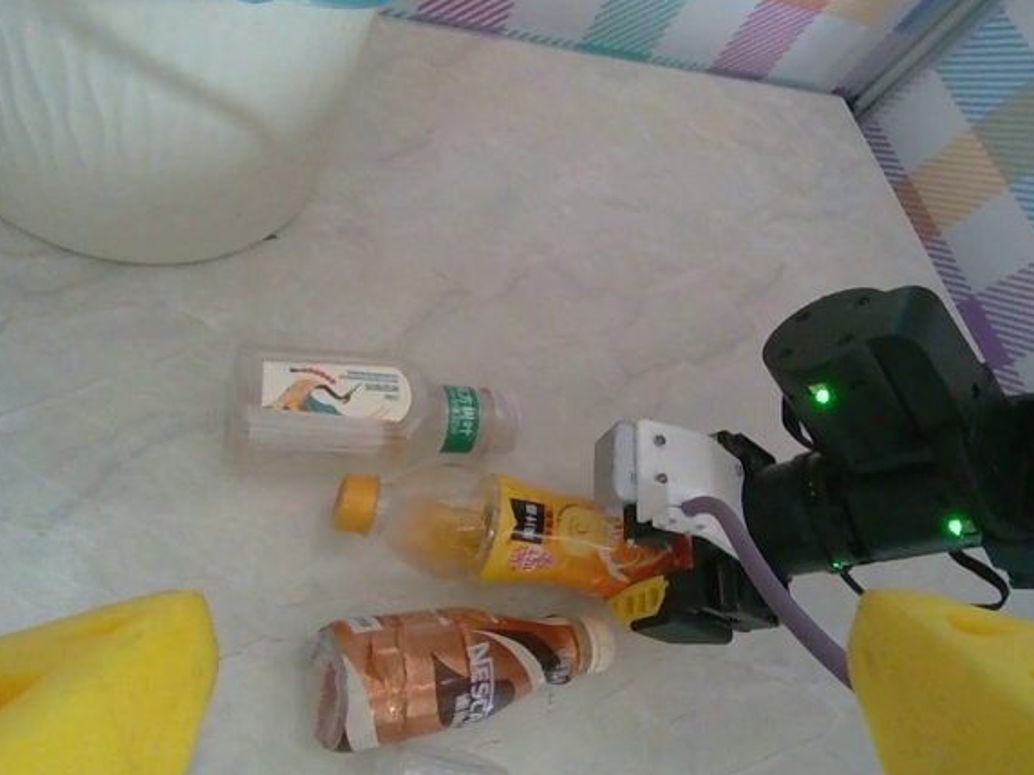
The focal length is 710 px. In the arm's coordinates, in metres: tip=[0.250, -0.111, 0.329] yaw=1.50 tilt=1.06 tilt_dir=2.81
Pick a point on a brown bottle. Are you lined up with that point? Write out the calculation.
Brown bottle: pixel (449, 674)
Going straight down, the gripper lands at: (258, 746)
Offset right in the picture ~ 0.073 m
Offset up in the picture ~ 0.028 m
Picture right, in the arm's axes = (cos(yaw), sin(yaw)) = (cos(1.50), sin(1.50)) = (0.071, 0.997)
Picture up, in the arm's axes = (-sin(yaw), cos(yaw)) = (-0.997, 0.071)
Move = offset right * picture right + offset up * picture up = 0.073 * (0.071, 0.997) + 0.028 * (-0.997, 0.071) = (-0.023, 0.075) m
New position = tip + move = (0.250, -0.111) + (-0.023, 0.075) = (0.227, -0.036) m
Distance to move = sqrt((-0.023)**2 + 0.075**2) = 0.078 m
Lined up (within 0.02 m)? 0.078 >= 0.02, so no
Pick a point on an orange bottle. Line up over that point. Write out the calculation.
Orange bottle: pixel (510, 539)
Going straight down, the gripper lands at: (258, 746)
Offset right in the picture ~ 0.102 m
Offset up in the picture ~ 0.094 m
Picture right, in the arm's axes = (cos(yaw), sin(yaw)) = (cos(1.50), sin(1.50)) = (0.071, 0.997)
Picture up, in the arm's axes = (-sin(yaw), cos(yaw)) = (-0.997, 0.071)
Move = offset right * picture right + offset up * picture up = 0.102 * (0.071, 0.997) + 0.094 * (-0.997, 0.071) = (-0.086, 0.108) m
New position = tip + move = (0.250, -0.111) + (-0.086, 0.108) = (0.164, -0.003) m
Distance to move = sqrt((-0.086)**2 + 0.108**2) = 0.138 m
Lined up to begin with (within 0.02 m)? 0.138 >= 0.02, so no
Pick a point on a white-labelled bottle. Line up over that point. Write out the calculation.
White-labelled bottle: pixel (347, 400)
Going straight down, the gripper lands at: (258, 746)
Offset right in the picture ~ 0.010 m
Offset up in the picture ~ 0.157 m
Picture right, in the arm's axes = (cos(yaw), sin(yaw)) = (cos(1.50), sin(1.50)) = (0.071, 0.997)
Picture up, in the arm's axes = (-sin(yaw), cos(yaw)) = (-0.997, 0.071)
Move = offset right * picture right + offset up * picture up = 0.010 * (0.071, 0.997) + 0.157 * (-0.997, 0.071) = (-0.156, 0.021) m
New position = tip + move = (0.250, -0.111) + (-0.156, 0.021) = (0.094, -0.090) m
Distance to move = sqrt((-0.156)**2 + 0.021**2) = 0.157 m
Lined up to begin with (within 0.02 m)? 0.157 >= 0.02, so no
